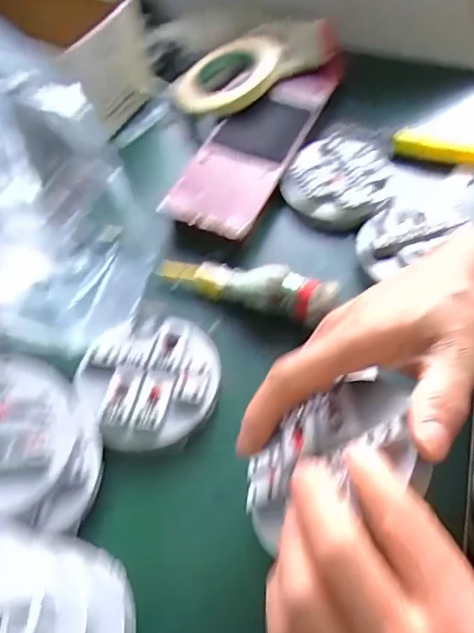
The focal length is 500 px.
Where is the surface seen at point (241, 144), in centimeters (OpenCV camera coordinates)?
(0.6, -16.1, 50.6)

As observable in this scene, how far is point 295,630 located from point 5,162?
0.427 meters

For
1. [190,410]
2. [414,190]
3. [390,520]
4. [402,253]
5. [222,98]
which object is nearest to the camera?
[390,520]

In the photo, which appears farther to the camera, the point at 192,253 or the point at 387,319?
the point at 192,253

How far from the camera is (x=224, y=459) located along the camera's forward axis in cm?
40.0

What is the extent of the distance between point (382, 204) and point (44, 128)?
0.298 m

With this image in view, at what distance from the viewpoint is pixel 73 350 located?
39.2 cm

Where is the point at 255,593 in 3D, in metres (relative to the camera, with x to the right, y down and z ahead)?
(0.015, 0.220, 0.366)

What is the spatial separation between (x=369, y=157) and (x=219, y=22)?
235mm

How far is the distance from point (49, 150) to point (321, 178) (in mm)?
242

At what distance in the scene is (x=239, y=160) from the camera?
48.7 centimetres

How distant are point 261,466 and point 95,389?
153 millimetres

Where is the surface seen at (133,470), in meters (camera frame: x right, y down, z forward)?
(-0.081, 0.124, 0.385)

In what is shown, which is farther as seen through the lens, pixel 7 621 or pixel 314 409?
pixel 314 409

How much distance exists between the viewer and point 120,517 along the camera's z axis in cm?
37.5

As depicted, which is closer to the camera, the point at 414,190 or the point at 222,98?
the point at 414,190

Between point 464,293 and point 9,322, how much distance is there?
321 millimetres

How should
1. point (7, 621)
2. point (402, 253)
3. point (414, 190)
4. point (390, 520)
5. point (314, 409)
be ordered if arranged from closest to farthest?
point (390, 520) < point (7, 621) < point (314, 409) < point (402, 253) < point (414, 190)

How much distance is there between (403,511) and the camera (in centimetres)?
18.7

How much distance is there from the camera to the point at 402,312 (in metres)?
0.253

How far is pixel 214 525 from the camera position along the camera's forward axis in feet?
1.270

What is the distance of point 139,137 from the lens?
56.3 cm

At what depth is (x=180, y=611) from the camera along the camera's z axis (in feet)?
1.158
